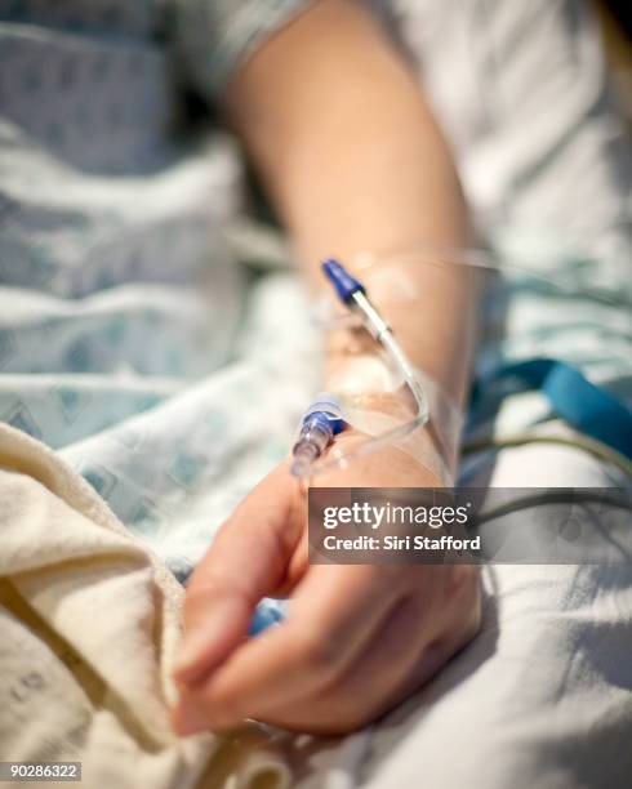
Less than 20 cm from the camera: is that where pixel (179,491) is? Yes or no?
no

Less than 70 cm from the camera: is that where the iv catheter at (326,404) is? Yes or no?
yes

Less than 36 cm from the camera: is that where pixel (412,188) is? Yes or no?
no

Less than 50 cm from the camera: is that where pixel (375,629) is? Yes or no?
yes

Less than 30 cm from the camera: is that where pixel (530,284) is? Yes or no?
no

